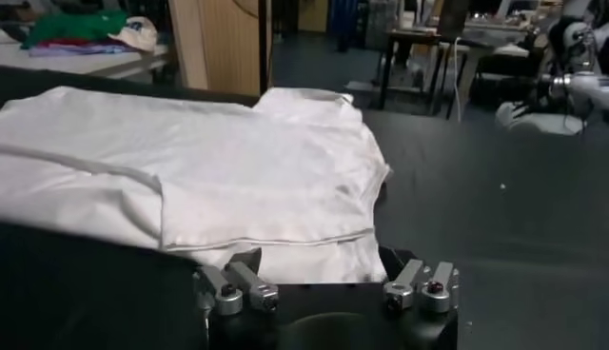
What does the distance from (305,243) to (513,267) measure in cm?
18.1

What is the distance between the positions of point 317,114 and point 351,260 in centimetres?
32.2

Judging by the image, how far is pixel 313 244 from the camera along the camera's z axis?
26.6 cm

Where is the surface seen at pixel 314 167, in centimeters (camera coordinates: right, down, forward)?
(1.0, -1.4, 37.6)

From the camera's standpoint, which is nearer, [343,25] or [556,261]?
[556,261]

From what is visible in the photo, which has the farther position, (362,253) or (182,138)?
(182,138)

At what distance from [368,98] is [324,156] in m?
3.051

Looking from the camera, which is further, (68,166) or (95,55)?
(95,55)

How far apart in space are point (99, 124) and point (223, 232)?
0.332m

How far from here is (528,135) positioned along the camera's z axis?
1.675ft

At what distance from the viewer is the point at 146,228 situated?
0.273 meters

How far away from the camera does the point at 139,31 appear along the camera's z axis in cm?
98.9

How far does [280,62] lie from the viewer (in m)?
4.342

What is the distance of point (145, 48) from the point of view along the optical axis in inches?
37.94

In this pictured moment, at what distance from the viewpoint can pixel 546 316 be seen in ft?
0.758

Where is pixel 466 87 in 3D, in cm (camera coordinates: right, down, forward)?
(77.0, -44.5, 149.6)

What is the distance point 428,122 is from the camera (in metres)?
0.542

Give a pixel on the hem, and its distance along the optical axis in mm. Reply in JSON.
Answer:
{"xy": [286, 243], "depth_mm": 265}
